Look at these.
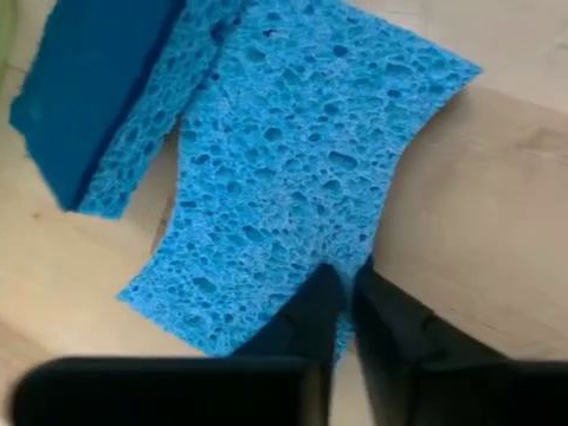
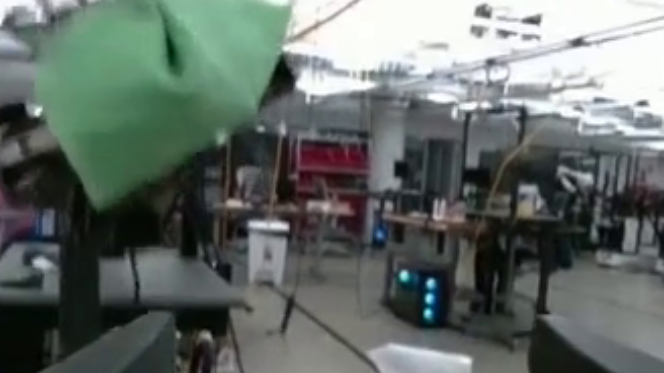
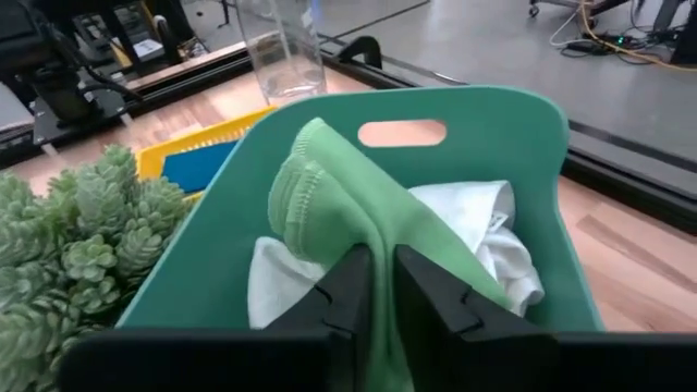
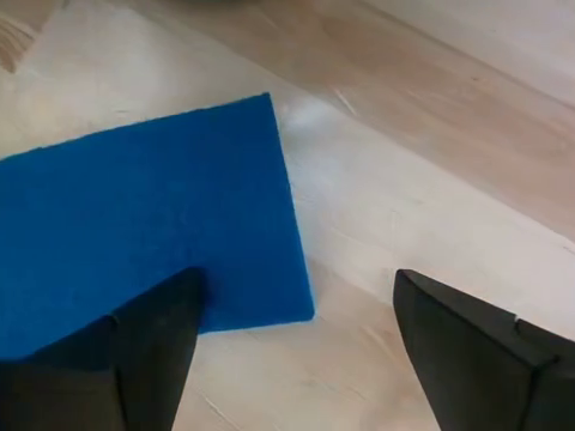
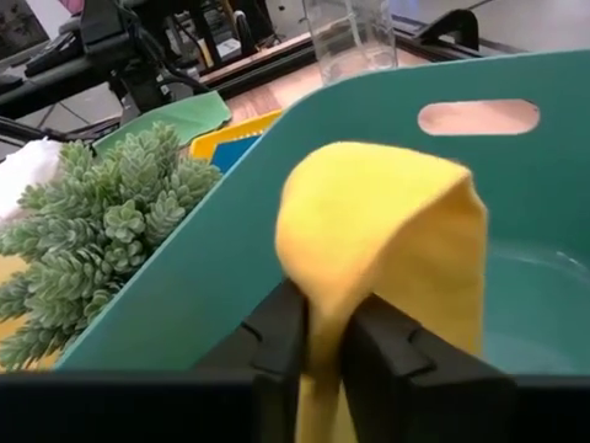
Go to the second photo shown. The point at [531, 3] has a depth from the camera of 5.70 m.
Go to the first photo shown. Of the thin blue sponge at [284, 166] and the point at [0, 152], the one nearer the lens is the thin blue sponge at [284, 166].
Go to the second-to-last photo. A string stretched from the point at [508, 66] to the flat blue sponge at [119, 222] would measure 0.12 m.
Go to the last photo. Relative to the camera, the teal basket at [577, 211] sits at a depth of 0.22 m.
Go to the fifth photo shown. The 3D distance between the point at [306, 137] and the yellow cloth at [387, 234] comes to 0.16 m.
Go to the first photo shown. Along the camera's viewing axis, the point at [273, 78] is 0.10 m out.
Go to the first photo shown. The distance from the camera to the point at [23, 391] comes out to 0.04 m.
